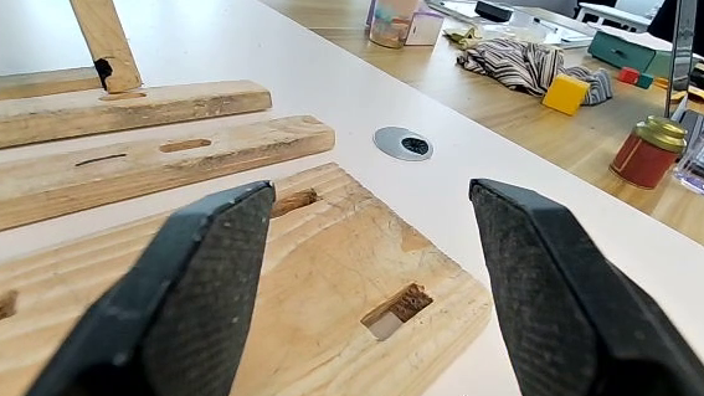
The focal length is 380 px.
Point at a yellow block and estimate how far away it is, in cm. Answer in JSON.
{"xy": [566, 92], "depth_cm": 53.4}
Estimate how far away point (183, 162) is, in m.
0.24
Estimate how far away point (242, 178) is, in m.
0.26
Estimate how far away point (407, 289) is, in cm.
17.5
